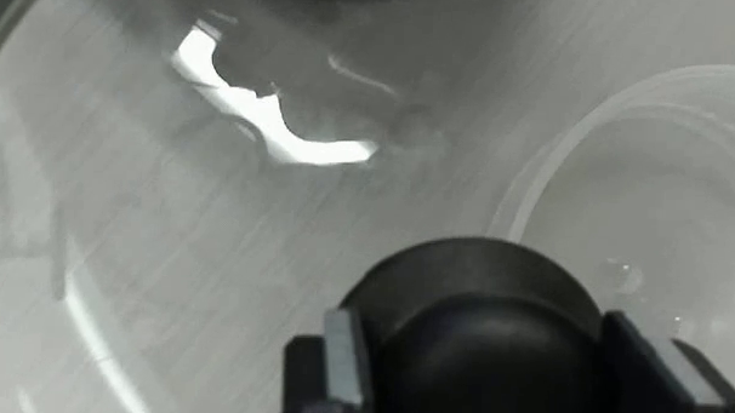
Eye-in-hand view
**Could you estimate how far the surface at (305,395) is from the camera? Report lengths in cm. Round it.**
14 cm.

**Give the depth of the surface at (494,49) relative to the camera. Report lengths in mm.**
488 mm.

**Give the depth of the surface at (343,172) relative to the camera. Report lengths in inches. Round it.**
18 in.

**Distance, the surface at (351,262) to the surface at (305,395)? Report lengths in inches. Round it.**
13 in.

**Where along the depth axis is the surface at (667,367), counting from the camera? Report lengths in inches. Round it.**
6 in.

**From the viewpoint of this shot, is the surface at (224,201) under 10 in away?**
No.

